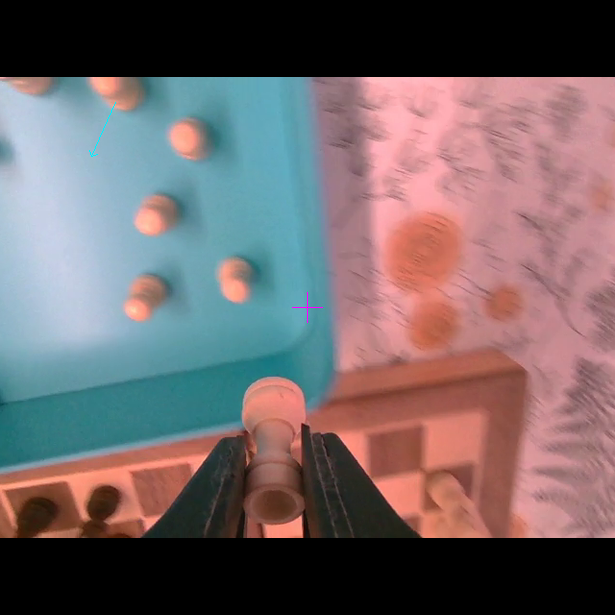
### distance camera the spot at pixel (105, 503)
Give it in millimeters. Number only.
188

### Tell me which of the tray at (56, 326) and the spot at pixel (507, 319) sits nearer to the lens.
tray at (56, 326)

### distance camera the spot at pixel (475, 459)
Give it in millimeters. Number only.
227

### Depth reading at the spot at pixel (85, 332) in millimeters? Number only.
187

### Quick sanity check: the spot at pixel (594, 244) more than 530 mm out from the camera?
No.

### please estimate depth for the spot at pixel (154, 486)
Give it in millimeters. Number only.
195

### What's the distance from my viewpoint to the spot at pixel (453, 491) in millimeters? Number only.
217

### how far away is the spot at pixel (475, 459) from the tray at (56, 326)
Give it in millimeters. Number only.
224

